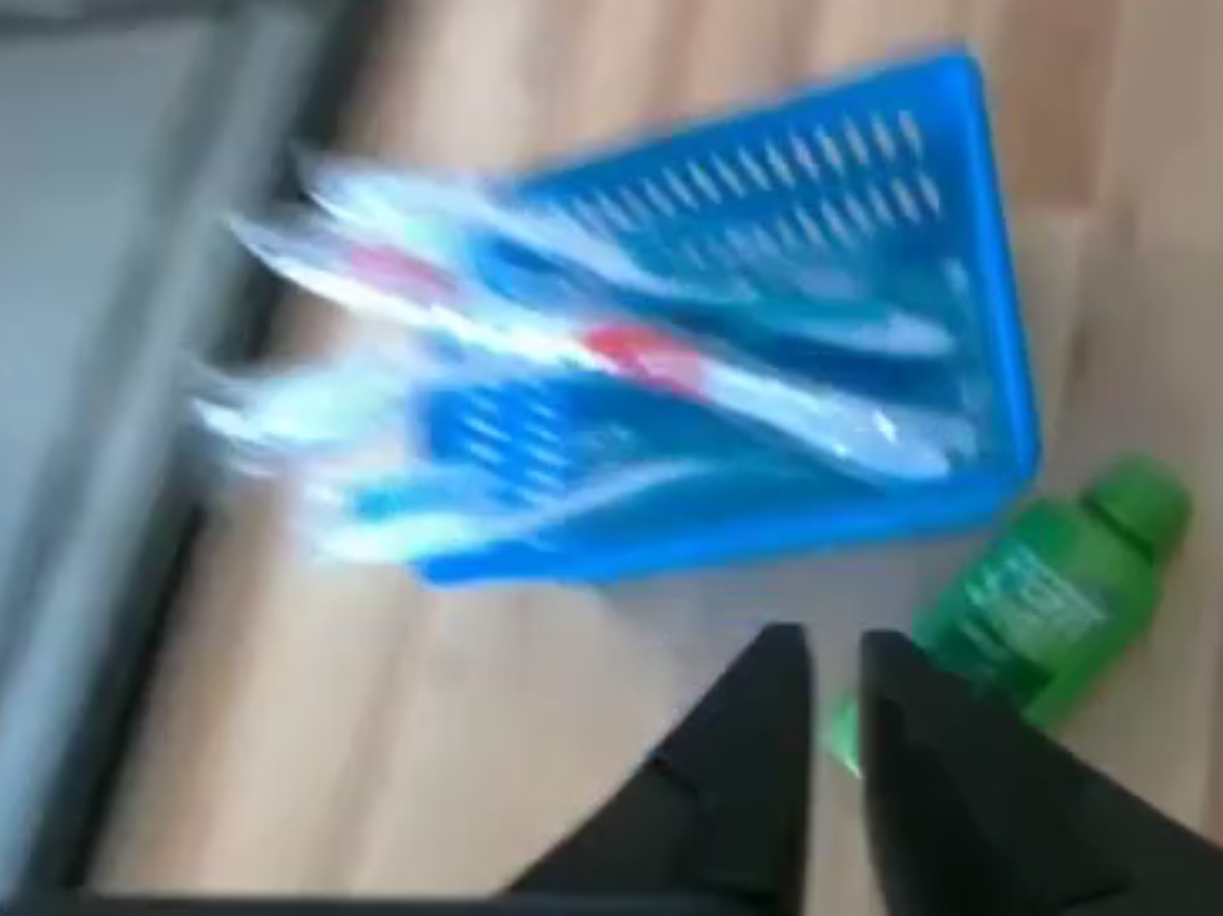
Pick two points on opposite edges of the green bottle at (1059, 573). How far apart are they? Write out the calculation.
Physical size: about 3.8 cm
Edges: (1011, 527), (1131, 643)
Size in the image = sqrt((1131 - 1011)^2 + (643 - 527)^2) = 167 px
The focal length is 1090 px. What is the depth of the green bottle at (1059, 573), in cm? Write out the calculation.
Depth = focal length * physical size / size in the image = 1090 * 3.8 / 167 = 24.8 cm
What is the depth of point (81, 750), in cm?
36.4
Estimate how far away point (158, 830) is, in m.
0.359
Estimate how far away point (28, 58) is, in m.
2.183
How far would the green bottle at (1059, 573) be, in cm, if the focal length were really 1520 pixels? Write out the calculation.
Depth = focal length * physical size / size in the image = 1520 * 3.8 / 167 = 34.6 cm
